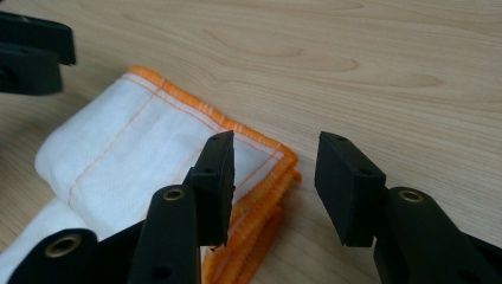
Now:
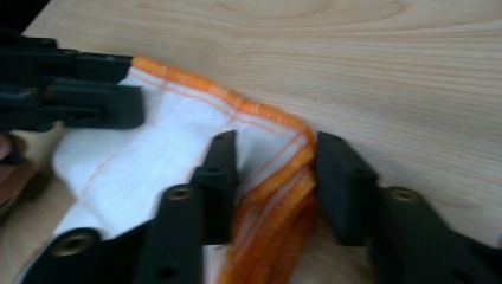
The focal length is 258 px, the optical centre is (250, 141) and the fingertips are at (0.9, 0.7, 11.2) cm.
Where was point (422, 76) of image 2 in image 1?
[365, 121]
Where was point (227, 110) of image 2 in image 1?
[212, 126]
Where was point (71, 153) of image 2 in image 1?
[54, 153]
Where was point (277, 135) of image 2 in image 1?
[258, 151]
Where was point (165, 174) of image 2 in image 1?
[154, 178]
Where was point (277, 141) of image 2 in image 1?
[258, 156]
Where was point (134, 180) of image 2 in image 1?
[124, 182]
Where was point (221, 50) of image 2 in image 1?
[206, 74]
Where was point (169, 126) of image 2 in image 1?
[159, 133]
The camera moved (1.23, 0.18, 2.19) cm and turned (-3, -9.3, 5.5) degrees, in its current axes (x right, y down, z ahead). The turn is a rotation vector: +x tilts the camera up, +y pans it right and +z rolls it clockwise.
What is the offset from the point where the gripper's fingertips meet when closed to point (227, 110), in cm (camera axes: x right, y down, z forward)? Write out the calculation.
Match in image 1: (212, 126)
Lens distortion: small
With the camera's turn undone = (212, 126) rotated by (3, 9.3, -5.5) degrees = (252, 114)
Shift in x = 252 - 227 = 25 px
Pixels from centre = 252 - 250 = 2 px
Depth = (focal length * move right - pixels from centre * move ahead) / shift = (258 * 1.23 - 2 * 2.19) / 25 = (317.34 - 4.38) / 25 = 312.96 / 25 = 12.5 cm
Right of the camera = (x - centre x) * depth / focal length = (227 - 250) * 12.5 / 258 = -1.1 cm
Down from the camera = (y - centre y) * depth / focal length = (110 - 141) * 12.5 / 258 = -1.5 cm
From the fingertips = (right, down, depth) - fingertips = (-1.1, -1.5, 12.5) - (0.9, 0.7, 11.2) = (-2.0, -2.2, 1.3) cm
Between the fingers? no
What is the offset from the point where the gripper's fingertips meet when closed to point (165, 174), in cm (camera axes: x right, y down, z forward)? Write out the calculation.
Match in image 1: (154, 178)
Lens distortion: small
With the camera's turn undone = (154, 178) rotated by (3, 9.3, -5.5) degrees = (203, 170)
Shift in x = 203 - 165 = 38 px
Pixels from centre = 203 - 250 = -47 px
Depth = (focal length * move right - pixels from centre * move ahead) / shift = (258 * 1.23 - (-47) * 2.19) / 38 = (317.34 - (-102.93)) / 38 = 420.27 / 38 = 11.1 cm
Right of the camera = (x - centre x) * depth / focal length = (165 - 250) * 11.1 / 258 = -3.7 cm
Down from the camera = (y - centre y) * depth / focal length = (174 - 141) * 11.1 / 258 = 1.4 cm
From the fingertips = (right, down, depth) - fingertips = (-3.7, 1.4, 11.1) - (0.9, 0.7, 11.2) = (-4.6, 0.7, -0.1) cm
Between the fingers? maybe
